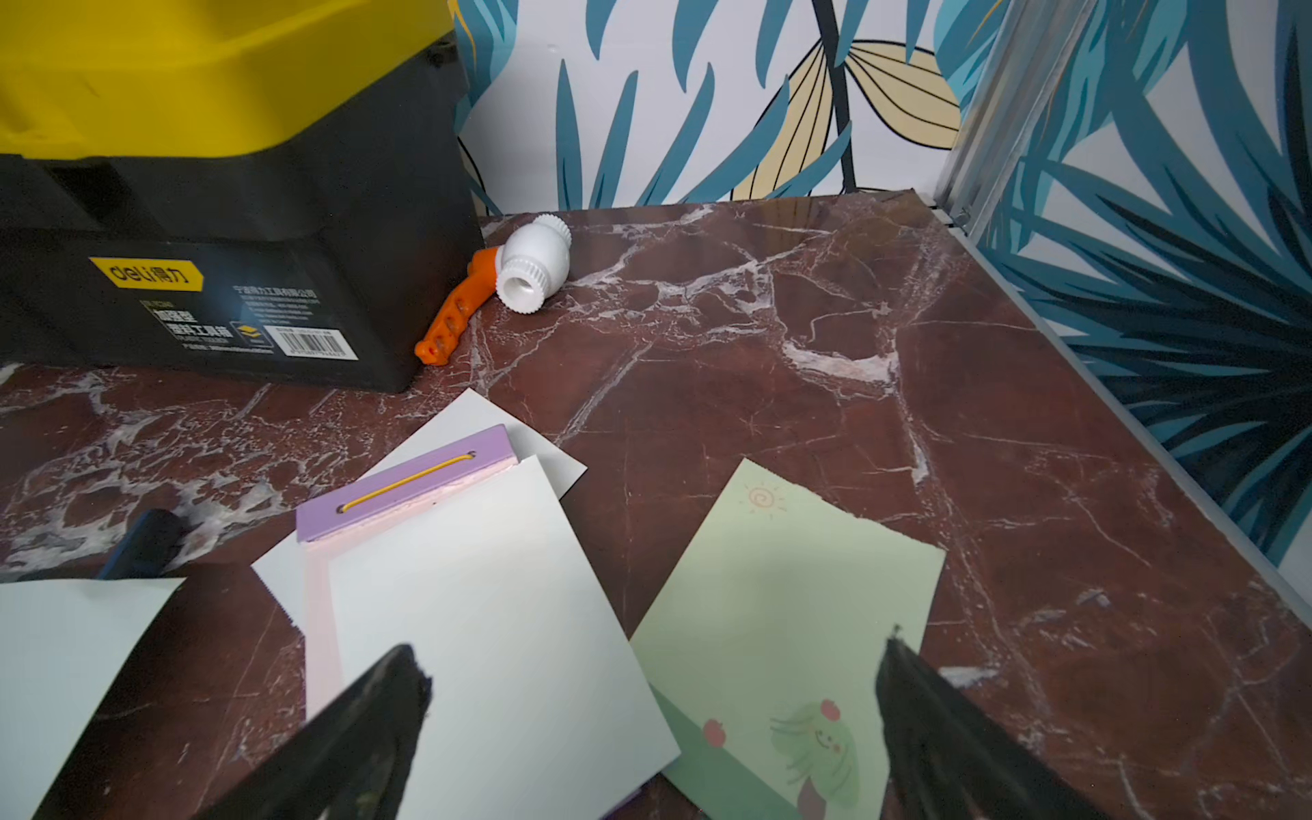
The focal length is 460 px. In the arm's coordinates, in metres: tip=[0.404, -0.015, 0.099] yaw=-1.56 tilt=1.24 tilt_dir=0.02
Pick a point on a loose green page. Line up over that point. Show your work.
Loose green page: pixel (782, 603)
Going straight down, the gripper lands at: (652, 744)
Error right in the picture ~ 0.053 m
Error up in the picture ~ 0.046 m
Picture right, in the arm's axes = (cos(yaw), sin(yaw)) = (cos(-1.56), sin(-1.56)) = (0.011, -1.000)
Picture up, in the arm's axes = (-sin(yaw), cos(yaw)) = (1.000, 0.011)
Move = error right * picture right + error up * picture up = 0.053 * (0.011, -1.000) + 0.046 * (1.000, 0.011) = (0.047, -0.052) m
Target = tip + move = (0.404, -0.015) + (0.047, -0.052) = (0.451, -0.067) m
Length of the move = sqrt(0.047**2 + (-0.052)**2) = 0.070 m
Lined up before moving (within 0.02 m)? 0.070 >= 0.02, so no
